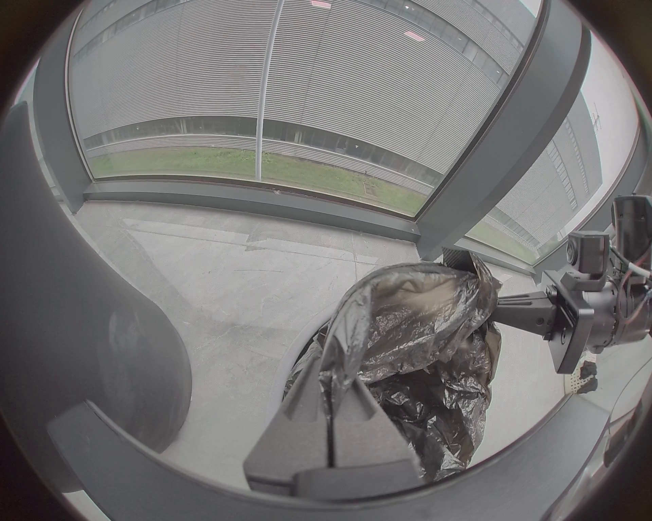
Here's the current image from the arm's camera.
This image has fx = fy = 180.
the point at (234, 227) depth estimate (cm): 46.7
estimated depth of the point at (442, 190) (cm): 50.2
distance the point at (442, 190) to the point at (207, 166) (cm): 76.9
